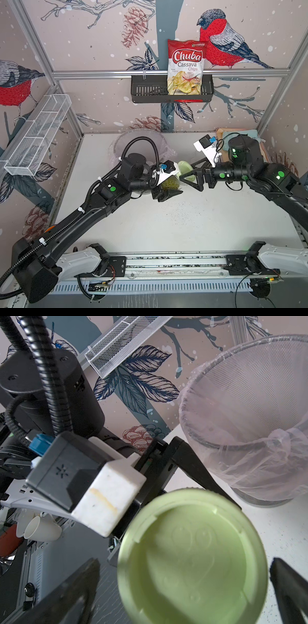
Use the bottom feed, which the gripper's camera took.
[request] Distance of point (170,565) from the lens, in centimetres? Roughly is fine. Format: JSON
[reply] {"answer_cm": 10}
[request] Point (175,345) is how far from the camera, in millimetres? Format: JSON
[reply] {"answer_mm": 638}
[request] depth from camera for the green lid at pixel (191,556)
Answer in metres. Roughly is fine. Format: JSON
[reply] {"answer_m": 0.10}
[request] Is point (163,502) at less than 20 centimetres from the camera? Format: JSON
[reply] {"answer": true}
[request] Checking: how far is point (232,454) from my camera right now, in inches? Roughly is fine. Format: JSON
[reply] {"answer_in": 8}
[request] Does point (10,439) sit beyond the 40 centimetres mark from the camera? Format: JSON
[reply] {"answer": false}
